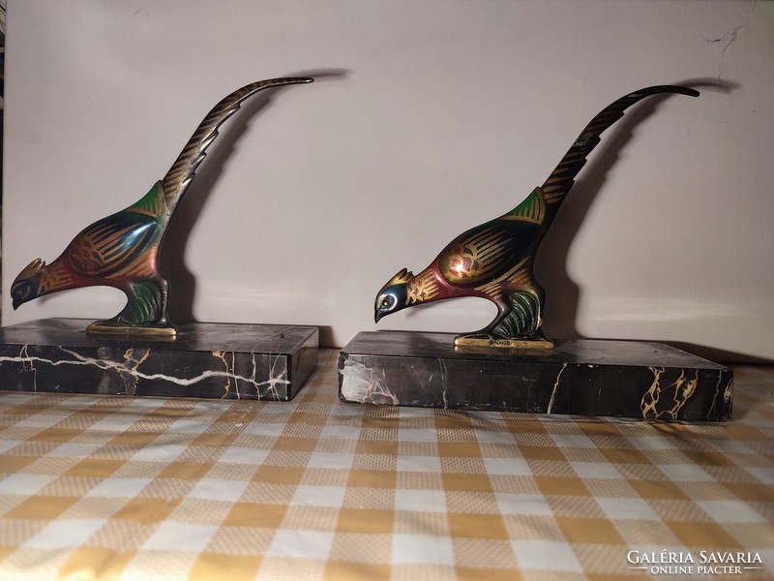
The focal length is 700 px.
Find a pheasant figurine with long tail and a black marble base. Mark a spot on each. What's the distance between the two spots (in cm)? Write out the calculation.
Pheasant figurine with long tail: at (508, 251), depth ≈ 33.8 cm
Black marble base: at (536, 378), depth ≈ 31.1 cm
Offset across the image ≈ 5.8 cm
Depth offset = 33.8 - 31.1 = 2.7 cm
Distance = √(offset across the image² + depth offset²) = √(5.8² + 2.7²) = 6.4 cm
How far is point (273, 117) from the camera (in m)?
0.408
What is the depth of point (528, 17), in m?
0.397
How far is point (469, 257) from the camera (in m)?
0.338
